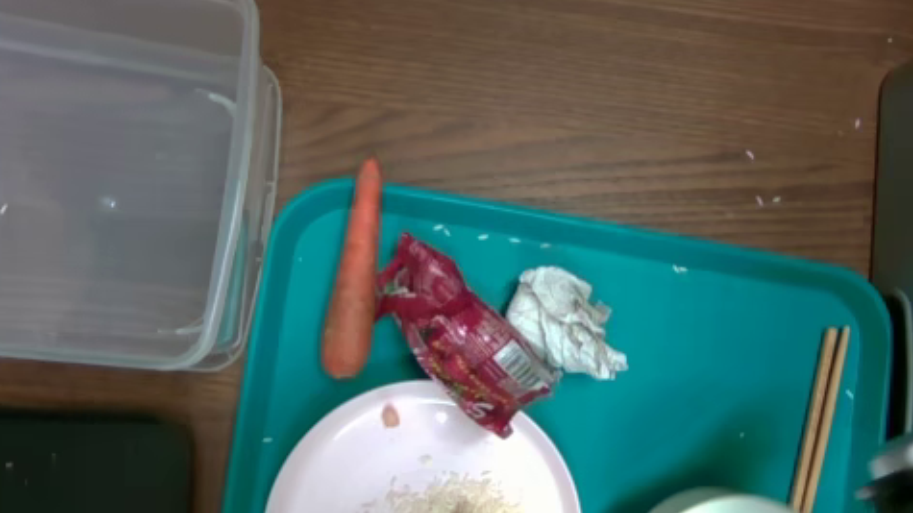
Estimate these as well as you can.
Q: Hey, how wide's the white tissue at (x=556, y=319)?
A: Somewhere near 4.3 cm.
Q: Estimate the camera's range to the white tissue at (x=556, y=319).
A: It's about 36.4 cm away.
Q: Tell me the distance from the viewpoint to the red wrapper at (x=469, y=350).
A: About 37.3 cm.
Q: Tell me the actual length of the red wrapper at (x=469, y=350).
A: About 11.5 cm.
